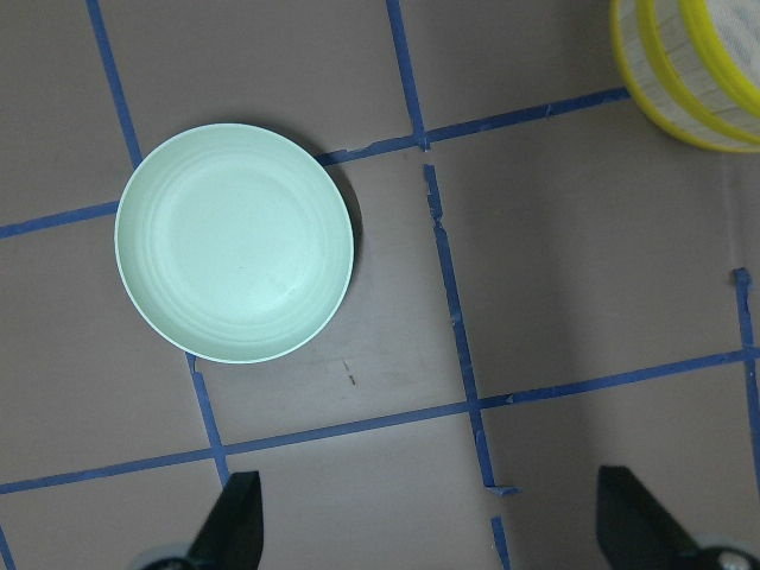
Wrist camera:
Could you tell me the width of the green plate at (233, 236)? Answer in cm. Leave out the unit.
19.9

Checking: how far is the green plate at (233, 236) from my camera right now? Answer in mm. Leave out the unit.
477

